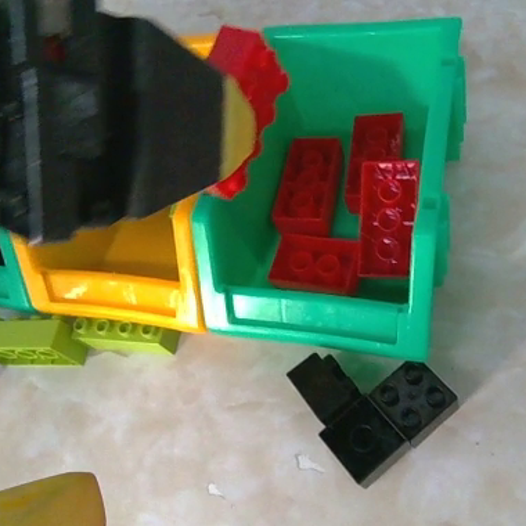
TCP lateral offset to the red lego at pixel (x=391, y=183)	Right by 0.033 meters
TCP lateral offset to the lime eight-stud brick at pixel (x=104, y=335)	Left by 0.137 meters
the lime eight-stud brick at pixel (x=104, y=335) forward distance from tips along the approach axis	0.217 meters
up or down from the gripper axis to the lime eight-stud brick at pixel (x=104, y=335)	Down
